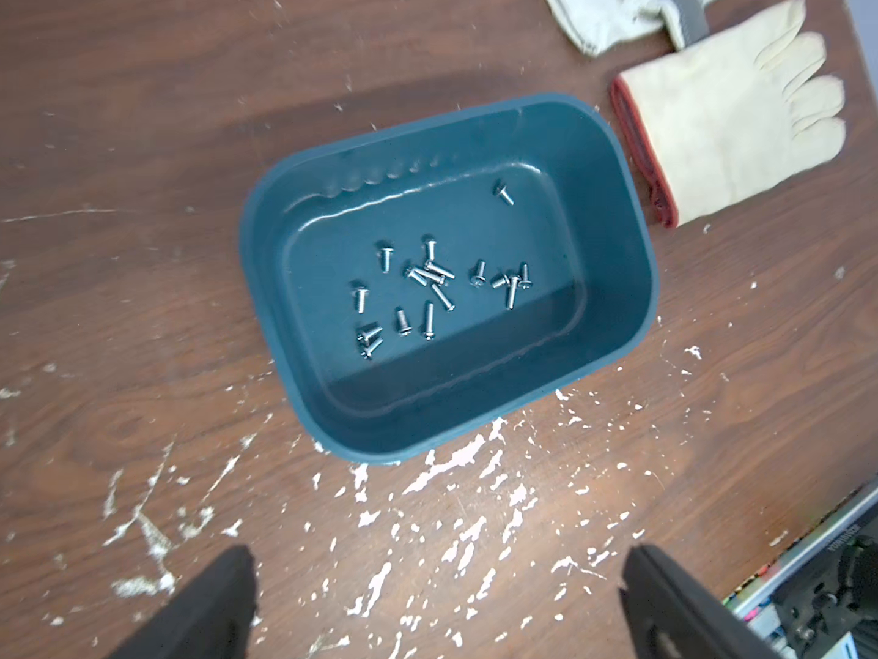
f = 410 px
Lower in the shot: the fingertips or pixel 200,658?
pixel 200,658
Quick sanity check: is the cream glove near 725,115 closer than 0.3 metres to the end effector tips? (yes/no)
no
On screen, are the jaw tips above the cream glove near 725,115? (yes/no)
no
